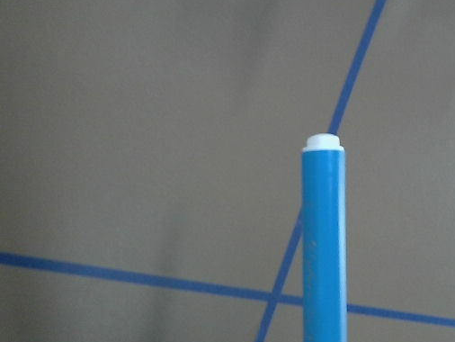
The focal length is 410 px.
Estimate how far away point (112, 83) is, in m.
0.316
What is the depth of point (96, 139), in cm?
32.0
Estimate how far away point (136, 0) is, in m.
0.312
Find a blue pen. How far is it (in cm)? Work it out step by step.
Pixel: (322, 155)
Edges: (303, 259), (345, 259)
Apparent size = 345 - 303 = 42 px
Actual size: about 1.3 cm
Distance = focal length * actual size / apparent size = 410 * 1.3 / 42 = 12.7 cm
